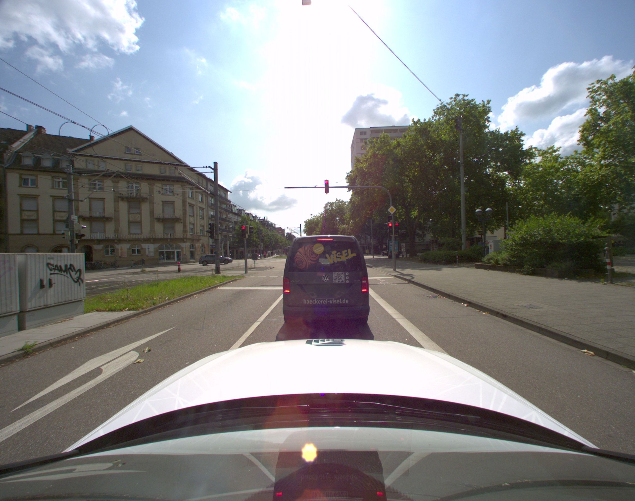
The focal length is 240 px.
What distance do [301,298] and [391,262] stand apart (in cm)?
1926

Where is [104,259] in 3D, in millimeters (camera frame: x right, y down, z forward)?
(-36283, 1696, 39667)

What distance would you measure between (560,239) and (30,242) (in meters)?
60.0

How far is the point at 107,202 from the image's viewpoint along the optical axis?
40.1 metres

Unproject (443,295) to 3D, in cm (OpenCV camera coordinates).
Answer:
(392, 148, 766)

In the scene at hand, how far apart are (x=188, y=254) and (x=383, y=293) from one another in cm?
4616

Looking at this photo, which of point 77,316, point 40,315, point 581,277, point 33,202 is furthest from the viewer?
point 33,202

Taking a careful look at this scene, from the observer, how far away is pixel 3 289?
4.11 metres

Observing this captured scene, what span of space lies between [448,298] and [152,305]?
331 inches

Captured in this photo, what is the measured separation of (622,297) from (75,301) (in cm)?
1283

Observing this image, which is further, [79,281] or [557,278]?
[557,278]

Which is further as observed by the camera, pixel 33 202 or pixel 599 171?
pixel 33 202

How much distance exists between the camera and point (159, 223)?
43.0 meters

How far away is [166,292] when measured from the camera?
7.48m

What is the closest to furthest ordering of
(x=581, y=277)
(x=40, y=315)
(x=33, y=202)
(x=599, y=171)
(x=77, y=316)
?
(x=40, y=315), (x=77, y=316), (x=581, y=277), (x=599, y=171), (x=33, y=202)

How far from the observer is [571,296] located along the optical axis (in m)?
6.09

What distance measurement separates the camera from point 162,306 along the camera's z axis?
6426 mm

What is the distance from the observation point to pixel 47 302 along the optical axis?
15.7 feet

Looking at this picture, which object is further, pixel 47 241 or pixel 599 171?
pixel 47 241

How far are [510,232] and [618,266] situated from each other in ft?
16.1

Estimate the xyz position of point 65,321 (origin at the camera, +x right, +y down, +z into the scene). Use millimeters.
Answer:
(-5373, 1497, 4981)

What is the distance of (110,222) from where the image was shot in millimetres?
40143

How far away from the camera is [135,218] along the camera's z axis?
136 feet
